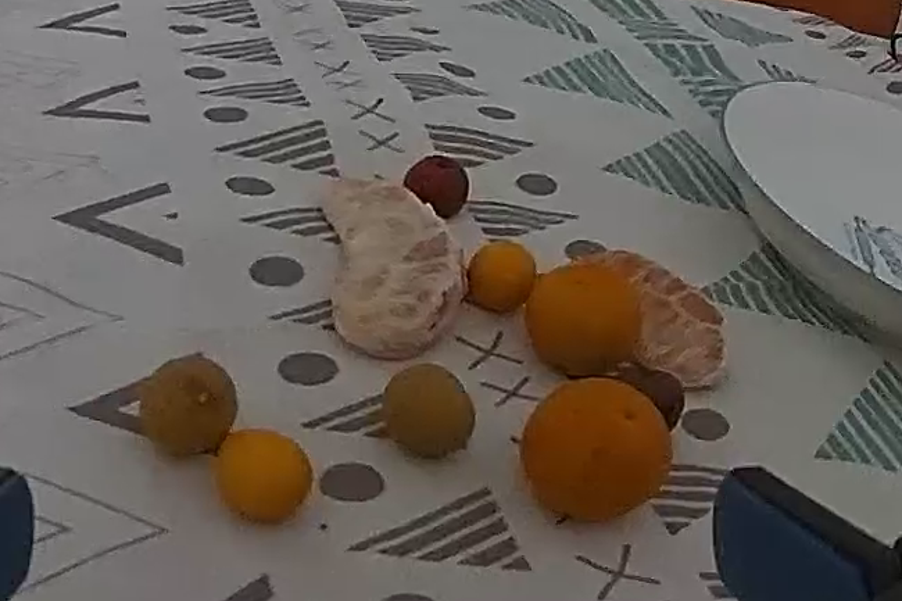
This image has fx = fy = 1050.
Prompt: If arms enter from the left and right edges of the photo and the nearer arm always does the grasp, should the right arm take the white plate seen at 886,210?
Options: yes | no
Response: yes

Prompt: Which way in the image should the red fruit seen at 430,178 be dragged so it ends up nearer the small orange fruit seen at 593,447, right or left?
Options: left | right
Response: right

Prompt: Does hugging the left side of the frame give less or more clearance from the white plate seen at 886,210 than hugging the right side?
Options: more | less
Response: more

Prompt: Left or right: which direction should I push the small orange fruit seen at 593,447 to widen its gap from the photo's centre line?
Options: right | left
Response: right

